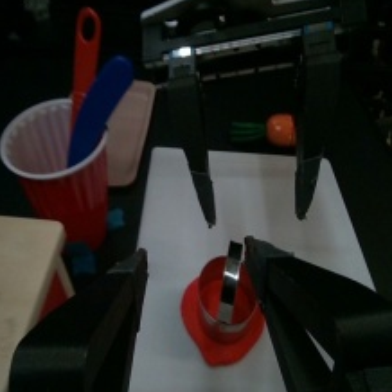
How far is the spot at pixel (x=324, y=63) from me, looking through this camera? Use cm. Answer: 17.5 cm
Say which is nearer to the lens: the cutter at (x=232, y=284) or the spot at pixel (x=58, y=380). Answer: the spot at pixel (x=58, y=380)
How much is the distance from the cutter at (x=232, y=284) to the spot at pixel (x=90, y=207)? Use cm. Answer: 16.5 cm
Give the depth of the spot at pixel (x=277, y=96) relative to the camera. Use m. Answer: 0.567 m
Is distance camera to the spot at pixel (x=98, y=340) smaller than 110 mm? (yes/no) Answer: yes
